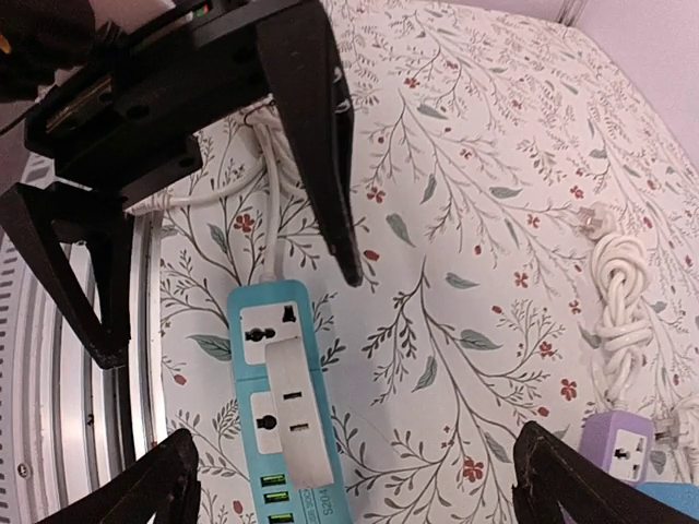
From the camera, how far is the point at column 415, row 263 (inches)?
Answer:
10.5
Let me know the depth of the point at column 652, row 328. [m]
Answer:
0.262
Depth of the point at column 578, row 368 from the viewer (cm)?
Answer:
24.0
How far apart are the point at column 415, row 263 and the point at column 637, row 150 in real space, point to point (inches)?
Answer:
15.1
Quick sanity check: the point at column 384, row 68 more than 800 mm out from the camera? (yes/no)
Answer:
No.
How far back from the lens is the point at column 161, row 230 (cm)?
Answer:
25.8
